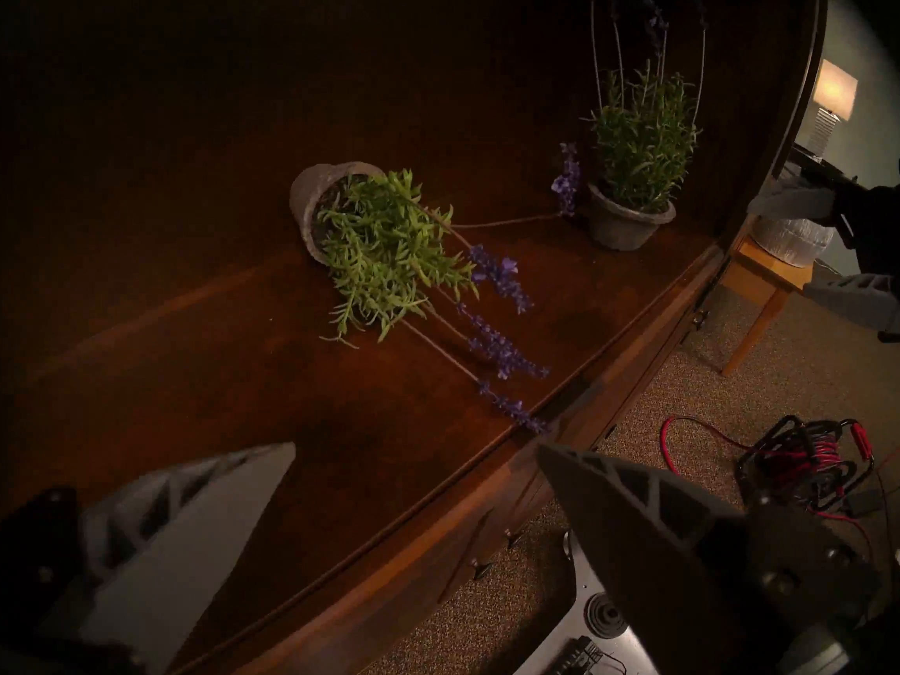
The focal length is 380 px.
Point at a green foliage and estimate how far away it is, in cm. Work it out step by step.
Position in the image: (384, 254)
Endpoints: (384, 176), (406, 312)
Size in the image = √((406 − 384)² + (312 − 176)²) = 138 px
Physical size ≈ 10.8 cm
Distance = focal length × physical size ÷ size in the image = 380 × 10.8 ÷ 138 = 29.7 cm
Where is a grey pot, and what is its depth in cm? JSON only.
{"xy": [617, 227], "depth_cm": 39.5}
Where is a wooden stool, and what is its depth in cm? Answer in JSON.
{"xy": [756, 275], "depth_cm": 106.5}
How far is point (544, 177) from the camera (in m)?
0.55
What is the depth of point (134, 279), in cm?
29.9
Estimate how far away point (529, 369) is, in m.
0.23
